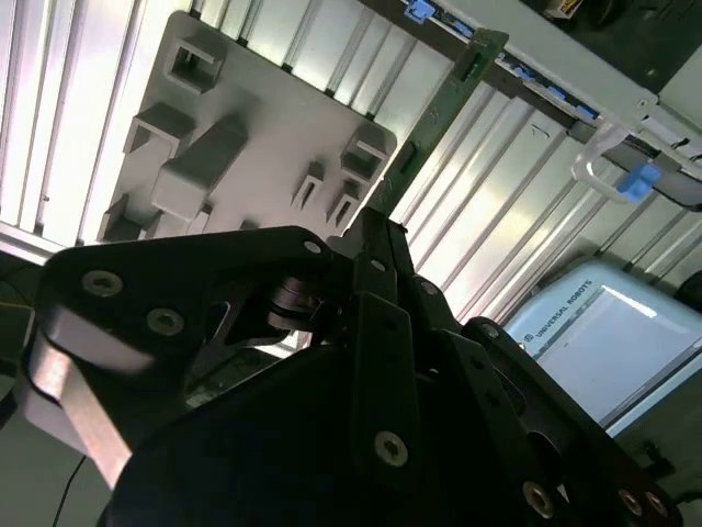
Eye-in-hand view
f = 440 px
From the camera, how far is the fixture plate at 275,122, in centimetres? ~37.2 centimetres
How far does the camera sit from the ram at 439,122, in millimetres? ~166 millimetres
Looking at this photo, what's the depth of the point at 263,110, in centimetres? ~36.7 centimetres
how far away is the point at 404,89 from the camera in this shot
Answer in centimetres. ~36.5 centimetres
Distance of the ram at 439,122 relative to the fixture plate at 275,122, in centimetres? ~23.7 centimetres
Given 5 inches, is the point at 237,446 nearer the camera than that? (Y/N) Y
